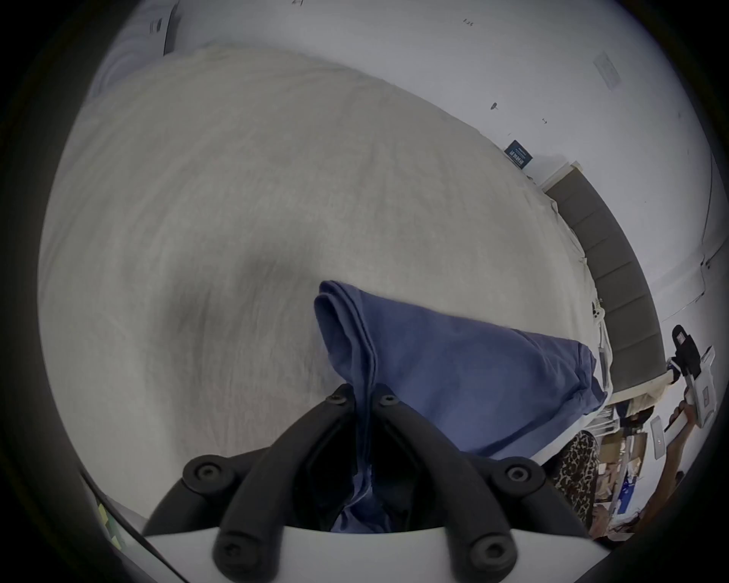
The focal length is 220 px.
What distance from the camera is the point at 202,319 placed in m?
0.101

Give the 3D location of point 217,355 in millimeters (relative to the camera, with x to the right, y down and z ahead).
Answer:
(-82, 35, 99)

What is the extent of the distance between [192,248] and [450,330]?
7.85 inches

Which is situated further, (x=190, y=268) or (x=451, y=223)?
(x=451, y=223)

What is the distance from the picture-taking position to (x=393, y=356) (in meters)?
0.132

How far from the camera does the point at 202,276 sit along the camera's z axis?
0.109m

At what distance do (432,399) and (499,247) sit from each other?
0.250m

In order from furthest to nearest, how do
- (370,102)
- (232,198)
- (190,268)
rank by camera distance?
(370,102)
(232,198)
(190,268)

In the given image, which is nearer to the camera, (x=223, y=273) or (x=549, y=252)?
(x=223, y=273)

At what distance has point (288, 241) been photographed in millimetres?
142

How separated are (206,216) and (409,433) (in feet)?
0.577

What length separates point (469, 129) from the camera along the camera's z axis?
2.149 feet

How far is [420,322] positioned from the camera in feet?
0.500

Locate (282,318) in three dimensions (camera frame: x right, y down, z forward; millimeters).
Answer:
(-49, 16, 122)

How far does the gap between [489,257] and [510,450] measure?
0.234 metres

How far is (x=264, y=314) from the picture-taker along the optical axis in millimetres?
118

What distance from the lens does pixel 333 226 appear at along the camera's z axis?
0.162m

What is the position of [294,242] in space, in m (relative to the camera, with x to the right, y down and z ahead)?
(-0.050, -0.035, 0.143)

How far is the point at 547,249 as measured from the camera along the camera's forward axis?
1.381 feet

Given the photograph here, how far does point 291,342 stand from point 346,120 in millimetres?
298

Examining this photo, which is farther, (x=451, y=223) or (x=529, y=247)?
(x=529, y=247)

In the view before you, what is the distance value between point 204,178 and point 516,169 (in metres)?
1.153

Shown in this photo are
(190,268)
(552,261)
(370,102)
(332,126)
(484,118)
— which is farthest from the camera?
(484,118)
